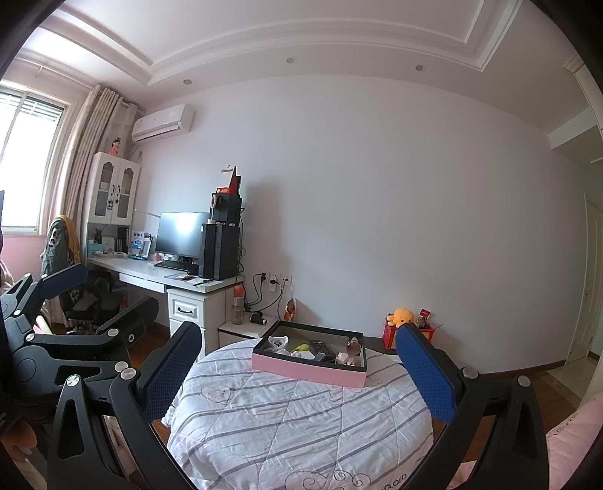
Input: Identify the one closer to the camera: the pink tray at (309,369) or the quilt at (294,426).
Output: quilt
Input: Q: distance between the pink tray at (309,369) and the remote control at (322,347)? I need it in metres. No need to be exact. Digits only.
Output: 0.15
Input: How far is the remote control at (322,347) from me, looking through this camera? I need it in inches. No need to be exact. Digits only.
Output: 25
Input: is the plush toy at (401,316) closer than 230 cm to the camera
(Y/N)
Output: Y
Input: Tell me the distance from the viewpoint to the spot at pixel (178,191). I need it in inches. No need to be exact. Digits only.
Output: 75
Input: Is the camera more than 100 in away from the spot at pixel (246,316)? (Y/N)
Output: N
